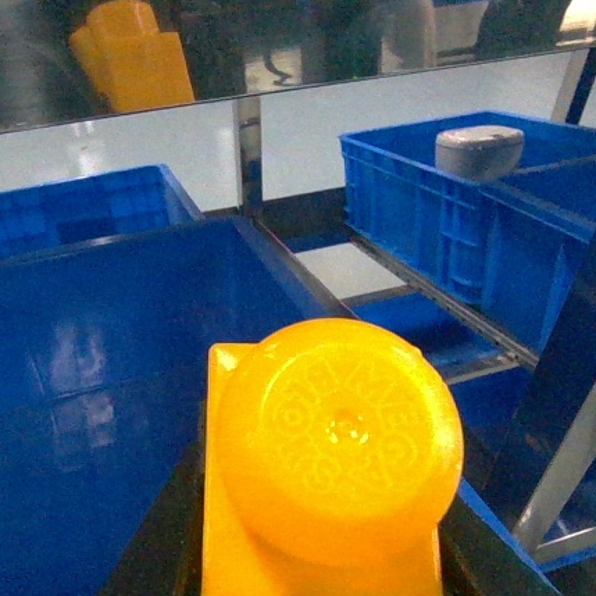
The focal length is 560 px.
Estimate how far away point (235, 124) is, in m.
0.954
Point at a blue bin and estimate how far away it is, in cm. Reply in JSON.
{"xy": [2, 225], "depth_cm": 94.9}
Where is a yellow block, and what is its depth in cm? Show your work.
Position in the image: (335, 443)
Endpoints: (206, 487), (453, 495)
Size in pixels = √((453 - 206)² + (495 - 487)²) = 247 px
Actual size ≈ 3.0 cm
Distance from the camera = focal length · actual size / size in pixels = 560 · 3.0 / 247 = 6.8 cm
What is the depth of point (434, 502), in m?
0.062
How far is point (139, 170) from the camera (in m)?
0.959
